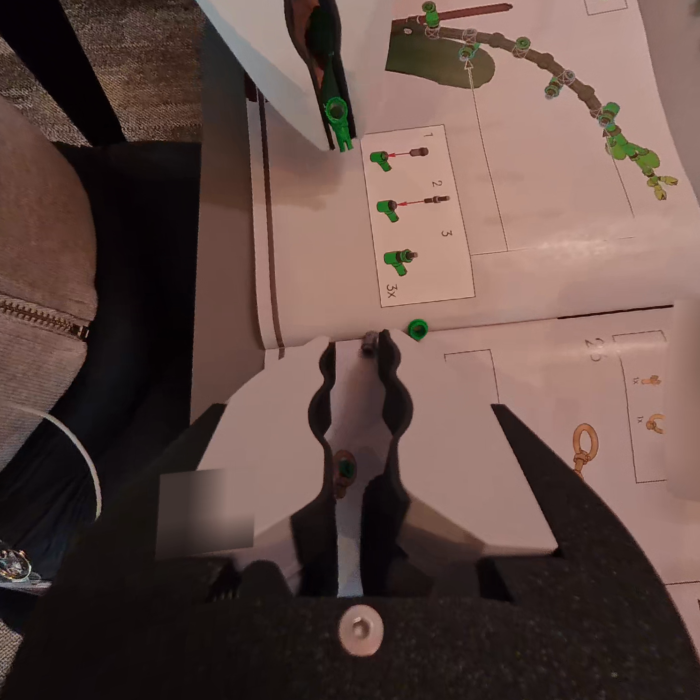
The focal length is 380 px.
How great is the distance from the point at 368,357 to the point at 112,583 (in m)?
0.10

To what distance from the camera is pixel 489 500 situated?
68 mm

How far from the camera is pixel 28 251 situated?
0.18m

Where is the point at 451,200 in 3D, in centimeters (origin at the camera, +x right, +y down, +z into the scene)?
(4.3, -6.1, 15.8)

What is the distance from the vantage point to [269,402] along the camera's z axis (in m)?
0.10

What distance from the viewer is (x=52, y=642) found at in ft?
0.17

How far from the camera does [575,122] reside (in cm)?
16.2

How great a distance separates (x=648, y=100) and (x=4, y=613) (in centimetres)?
61.2

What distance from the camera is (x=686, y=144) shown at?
156 mm

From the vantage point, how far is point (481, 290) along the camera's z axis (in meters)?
0.15

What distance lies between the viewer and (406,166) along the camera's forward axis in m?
0.16

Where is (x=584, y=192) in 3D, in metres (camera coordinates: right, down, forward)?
(0.097, -0.063, 0.155)

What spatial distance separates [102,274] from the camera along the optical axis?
0.23m

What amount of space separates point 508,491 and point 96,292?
0.23 m

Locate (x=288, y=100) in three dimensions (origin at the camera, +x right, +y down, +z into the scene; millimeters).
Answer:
(-20, -83, 133)

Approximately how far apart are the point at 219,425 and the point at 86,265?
0.568 ft
